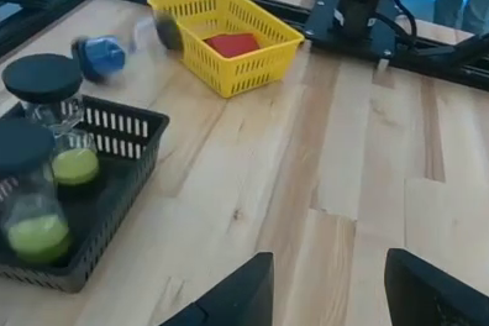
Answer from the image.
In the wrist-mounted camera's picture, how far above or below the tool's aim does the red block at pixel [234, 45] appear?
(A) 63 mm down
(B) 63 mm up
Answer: B
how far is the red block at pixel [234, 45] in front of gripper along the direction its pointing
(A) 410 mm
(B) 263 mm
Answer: A
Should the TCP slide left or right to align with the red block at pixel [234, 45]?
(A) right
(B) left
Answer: B
